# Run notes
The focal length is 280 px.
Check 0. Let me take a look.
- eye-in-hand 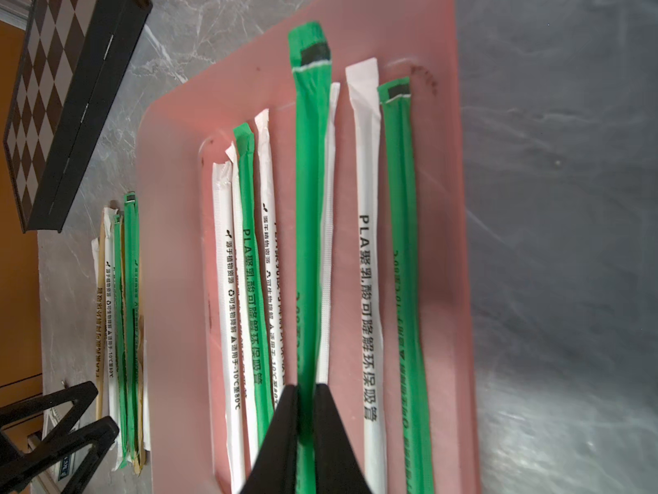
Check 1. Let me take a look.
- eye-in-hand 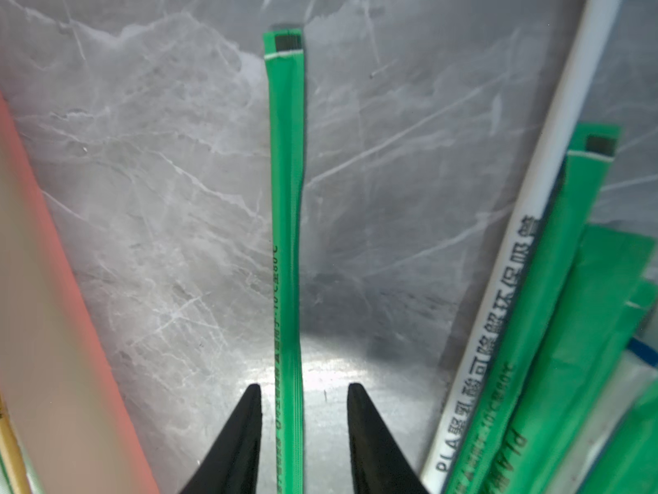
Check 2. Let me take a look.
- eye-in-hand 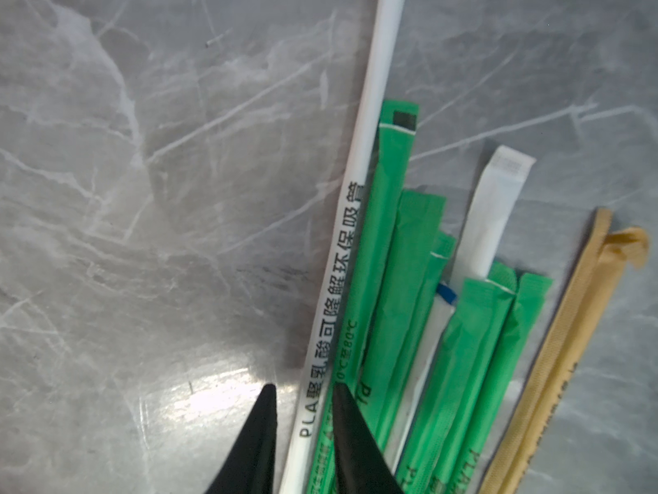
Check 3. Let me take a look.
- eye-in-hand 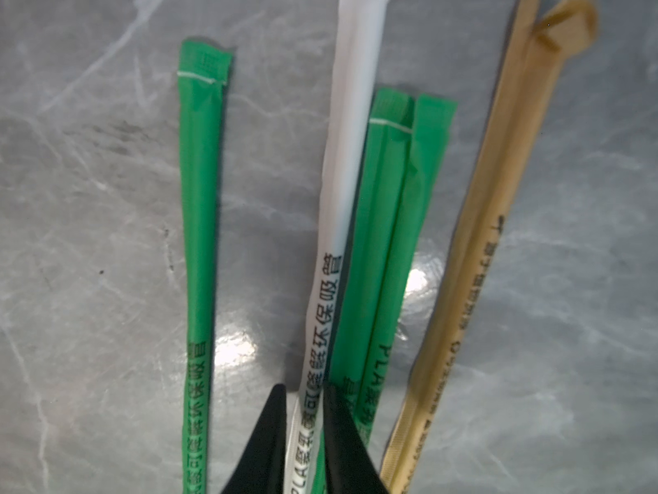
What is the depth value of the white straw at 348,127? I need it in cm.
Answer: 7.5
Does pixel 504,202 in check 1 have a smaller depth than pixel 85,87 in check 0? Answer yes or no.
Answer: Yes
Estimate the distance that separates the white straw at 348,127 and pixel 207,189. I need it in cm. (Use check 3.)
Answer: 4.4
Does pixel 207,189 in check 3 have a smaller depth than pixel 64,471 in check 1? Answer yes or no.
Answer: Yes
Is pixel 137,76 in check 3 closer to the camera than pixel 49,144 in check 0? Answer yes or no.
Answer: Yes
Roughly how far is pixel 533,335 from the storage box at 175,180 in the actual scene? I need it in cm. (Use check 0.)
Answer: 21.5
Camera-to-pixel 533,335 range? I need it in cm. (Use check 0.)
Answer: 11.2
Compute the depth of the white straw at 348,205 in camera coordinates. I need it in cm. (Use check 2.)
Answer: 9.7
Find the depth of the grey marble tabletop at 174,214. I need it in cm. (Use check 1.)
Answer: 11.5
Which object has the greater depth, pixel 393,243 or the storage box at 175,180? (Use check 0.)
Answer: storage box at 175,180
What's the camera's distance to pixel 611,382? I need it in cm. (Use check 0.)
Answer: 10.2
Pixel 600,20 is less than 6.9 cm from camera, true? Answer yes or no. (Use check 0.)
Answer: No
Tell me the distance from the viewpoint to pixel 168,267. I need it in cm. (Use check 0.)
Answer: 18.6
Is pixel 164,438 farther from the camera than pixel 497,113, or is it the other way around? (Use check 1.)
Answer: pixel 164,438
